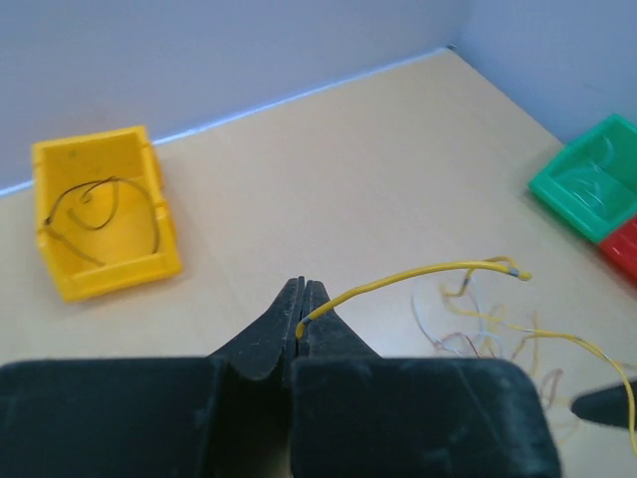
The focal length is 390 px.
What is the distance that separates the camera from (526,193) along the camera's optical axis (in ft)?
1.907

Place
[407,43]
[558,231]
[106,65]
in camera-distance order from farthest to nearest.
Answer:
[407,43], [558,231], [106,65]

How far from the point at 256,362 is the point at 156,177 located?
0.412 meters

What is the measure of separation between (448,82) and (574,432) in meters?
0.576

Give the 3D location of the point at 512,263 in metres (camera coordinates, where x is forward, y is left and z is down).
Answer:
(0.511, -0.252, 0.025)

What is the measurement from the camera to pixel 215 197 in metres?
0.514

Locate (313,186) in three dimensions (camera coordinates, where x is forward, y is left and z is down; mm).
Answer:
(542, 12, -80)

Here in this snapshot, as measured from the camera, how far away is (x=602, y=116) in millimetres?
615

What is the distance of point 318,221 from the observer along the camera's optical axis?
0.513 meters

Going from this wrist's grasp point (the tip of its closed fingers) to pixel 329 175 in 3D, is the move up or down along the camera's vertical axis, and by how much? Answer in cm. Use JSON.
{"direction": "up", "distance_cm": 11.4}

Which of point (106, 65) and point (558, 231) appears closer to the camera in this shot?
point (106, 65)

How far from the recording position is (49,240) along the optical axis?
0.374m

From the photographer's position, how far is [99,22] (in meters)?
0.399

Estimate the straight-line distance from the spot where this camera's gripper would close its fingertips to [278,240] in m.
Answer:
0.346

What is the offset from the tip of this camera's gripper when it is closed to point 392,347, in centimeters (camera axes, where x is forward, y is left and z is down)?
(28.7, -8.6, 9.9)

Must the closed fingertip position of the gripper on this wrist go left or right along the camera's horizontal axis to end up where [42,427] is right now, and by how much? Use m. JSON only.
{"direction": "left", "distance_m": 0.016}

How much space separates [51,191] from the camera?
415 mm

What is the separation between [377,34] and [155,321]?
551 millimetres

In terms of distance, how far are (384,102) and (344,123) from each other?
0.094 m

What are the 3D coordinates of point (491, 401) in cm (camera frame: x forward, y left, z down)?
(3.1, -1.4, 1.3)

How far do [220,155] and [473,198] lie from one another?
36.9 cm

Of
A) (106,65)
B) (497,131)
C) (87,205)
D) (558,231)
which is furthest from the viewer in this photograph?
(497,131)

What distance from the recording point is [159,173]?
473 millimetres

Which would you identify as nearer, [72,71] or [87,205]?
[72,71]

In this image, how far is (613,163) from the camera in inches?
23.49

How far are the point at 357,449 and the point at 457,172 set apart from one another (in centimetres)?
60.6

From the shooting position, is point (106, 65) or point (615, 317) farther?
point (615, 317)
